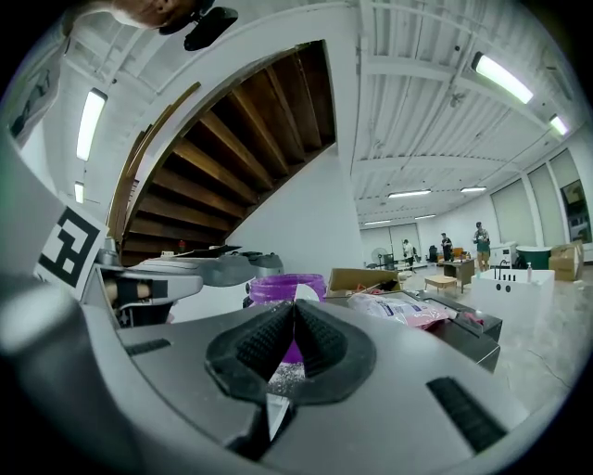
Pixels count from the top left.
Q: Is it the spot at pixel (401,166) or the spot at pixel (333,126) that's farther from the camera?
A: the spot at pixel (401,166)
Q: Calculate the distance from the spot at pixel (379,212) to the spot at pixel (227,266). Give it in feet.
A: approx. 15.3 ft
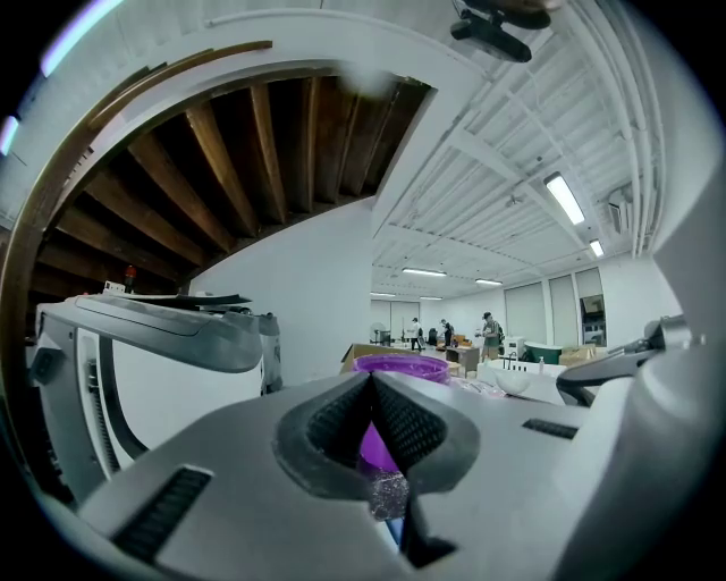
Q: Is it the spot at pixel (297,360) or the spot at pixel (222,334) that's farther from the camera?
A: the spot at pixel (297,360)
Q: Calculate the distance from the spot at pixel (339,305) to the spot at pixel (334,179). Give it in feet.
A: approx. 3.8 ft
